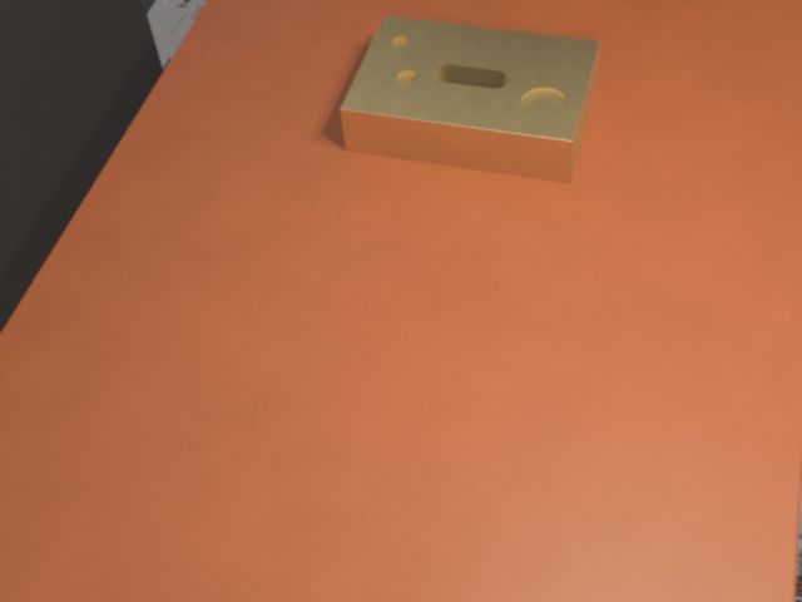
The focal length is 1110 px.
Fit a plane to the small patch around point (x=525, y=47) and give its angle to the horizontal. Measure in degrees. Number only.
0
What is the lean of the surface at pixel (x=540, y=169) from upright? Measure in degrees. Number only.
0
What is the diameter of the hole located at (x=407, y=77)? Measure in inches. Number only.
0.7
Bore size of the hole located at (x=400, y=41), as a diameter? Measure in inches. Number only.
0.6
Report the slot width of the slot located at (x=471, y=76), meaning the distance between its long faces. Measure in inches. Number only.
1.0
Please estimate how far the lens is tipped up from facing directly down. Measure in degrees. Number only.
40
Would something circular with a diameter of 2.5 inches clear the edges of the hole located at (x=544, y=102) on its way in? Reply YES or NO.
NO
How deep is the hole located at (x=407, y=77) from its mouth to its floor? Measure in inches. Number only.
0.2
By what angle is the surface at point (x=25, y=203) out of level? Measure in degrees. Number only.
90
